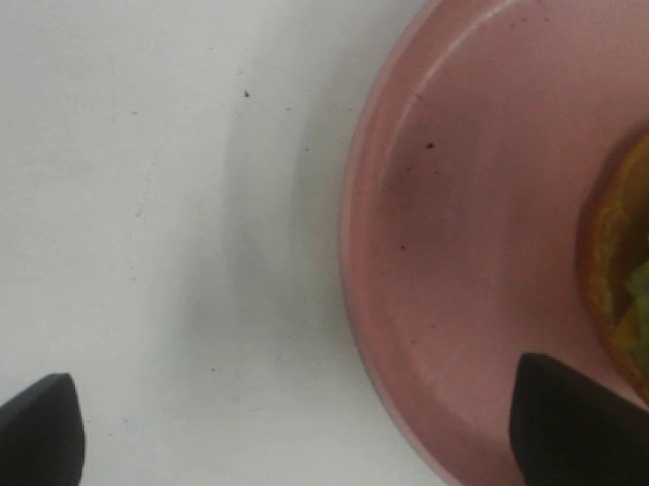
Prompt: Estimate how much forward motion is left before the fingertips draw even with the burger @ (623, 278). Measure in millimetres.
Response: 84 millimetres

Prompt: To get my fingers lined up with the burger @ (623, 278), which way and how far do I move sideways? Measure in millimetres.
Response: 120 millimetres right

